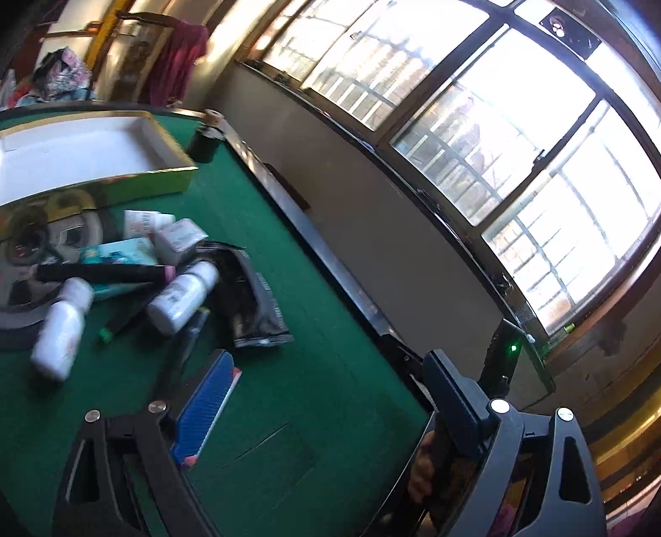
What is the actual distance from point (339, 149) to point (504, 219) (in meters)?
0.787

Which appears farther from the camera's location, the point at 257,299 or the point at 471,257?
the point at 471,257

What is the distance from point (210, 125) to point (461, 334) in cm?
106.6

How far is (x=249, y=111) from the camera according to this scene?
1330 mm

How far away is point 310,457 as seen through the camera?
187 millimetres

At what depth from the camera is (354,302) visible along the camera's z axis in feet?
1.272

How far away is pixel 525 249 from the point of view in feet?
2.991

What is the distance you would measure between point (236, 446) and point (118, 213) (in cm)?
27.6

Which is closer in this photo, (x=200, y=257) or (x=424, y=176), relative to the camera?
(x=200, y=257)

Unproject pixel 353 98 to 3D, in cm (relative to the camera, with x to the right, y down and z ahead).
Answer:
(12.7, -94.6, 120.7)

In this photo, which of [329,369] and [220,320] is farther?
[329,369]

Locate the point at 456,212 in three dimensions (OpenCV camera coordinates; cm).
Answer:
(52.3, -23.7, 97.4)

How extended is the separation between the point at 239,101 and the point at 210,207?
4.910ft

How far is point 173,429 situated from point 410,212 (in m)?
1.027

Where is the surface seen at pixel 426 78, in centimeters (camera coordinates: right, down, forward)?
(45.7, -91.1, 92.8)

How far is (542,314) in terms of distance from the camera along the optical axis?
894mm

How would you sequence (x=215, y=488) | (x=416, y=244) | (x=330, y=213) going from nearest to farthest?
(x=215, y=488)
(x=416, y=244)
(x=330, y=213)

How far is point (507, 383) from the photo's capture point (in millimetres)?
179

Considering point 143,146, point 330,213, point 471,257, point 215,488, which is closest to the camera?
point 215,488

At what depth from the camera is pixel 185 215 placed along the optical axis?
29.5 centimetres

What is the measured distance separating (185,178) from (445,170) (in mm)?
1074

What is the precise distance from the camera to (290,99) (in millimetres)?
1184

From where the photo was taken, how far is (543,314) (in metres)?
0.892
